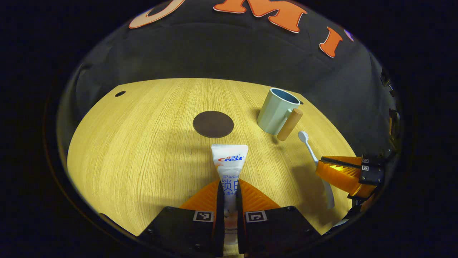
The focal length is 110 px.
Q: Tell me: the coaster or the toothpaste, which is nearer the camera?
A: the toothpaste
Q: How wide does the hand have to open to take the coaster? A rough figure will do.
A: 100 mm
